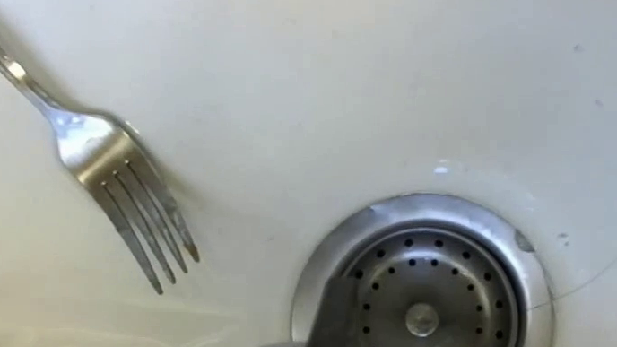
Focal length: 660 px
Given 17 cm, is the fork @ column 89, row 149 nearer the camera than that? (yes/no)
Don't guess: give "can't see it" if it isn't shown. no
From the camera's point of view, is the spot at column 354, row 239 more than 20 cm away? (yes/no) yes
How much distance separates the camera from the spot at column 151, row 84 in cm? 27.0 cm from the camera.
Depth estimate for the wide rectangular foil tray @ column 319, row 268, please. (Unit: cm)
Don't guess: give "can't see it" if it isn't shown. can't see it
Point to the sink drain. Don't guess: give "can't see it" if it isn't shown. column 421, row 211
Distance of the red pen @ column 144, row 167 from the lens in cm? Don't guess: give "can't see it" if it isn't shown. can't see it
